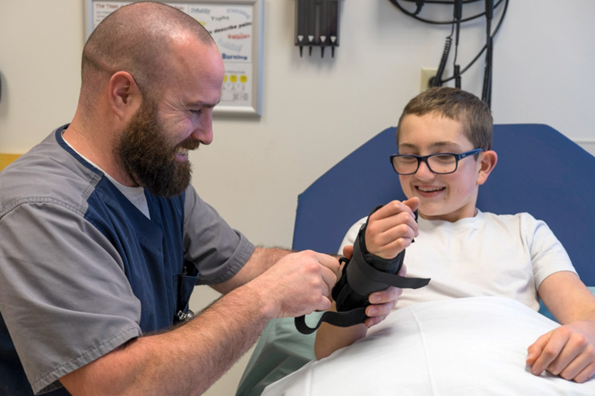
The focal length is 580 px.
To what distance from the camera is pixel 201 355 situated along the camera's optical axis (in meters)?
0.90

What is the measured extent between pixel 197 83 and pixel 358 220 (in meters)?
0.67

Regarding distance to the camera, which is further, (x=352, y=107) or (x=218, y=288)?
(x=352, y=107)

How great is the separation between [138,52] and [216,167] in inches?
37.4

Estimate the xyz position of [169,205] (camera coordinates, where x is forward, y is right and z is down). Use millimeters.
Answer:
(1306, -290, 16)

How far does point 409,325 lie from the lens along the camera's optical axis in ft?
3.47

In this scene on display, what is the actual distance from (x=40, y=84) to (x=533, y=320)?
1.71 meters

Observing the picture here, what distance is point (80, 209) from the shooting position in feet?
3.15

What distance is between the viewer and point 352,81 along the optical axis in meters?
1.96

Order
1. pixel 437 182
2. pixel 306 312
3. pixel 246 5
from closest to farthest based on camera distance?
1. pixel 306 312
2. pixel 437 182
3. pixel 246 5

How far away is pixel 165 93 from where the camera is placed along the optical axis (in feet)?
3.61

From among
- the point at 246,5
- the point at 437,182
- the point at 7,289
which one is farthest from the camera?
the point at 246,5

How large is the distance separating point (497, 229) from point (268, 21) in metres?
1.04

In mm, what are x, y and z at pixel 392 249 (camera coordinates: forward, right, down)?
(964, 158, 86)

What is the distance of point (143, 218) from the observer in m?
1.15

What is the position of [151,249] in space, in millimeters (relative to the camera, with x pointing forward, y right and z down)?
(1161, -294, 103)

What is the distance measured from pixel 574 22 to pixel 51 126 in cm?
182

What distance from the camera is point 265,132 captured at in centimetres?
200

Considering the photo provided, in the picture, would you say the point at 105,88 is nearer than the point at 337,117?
Yes

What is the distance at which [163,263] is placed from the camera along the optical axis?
1197 millimetres

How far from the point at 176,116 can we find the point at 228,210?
3.12 feet

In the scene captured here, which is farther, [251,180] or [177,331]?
[251,180]

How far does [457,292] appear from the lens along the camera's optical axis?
1.23 metres
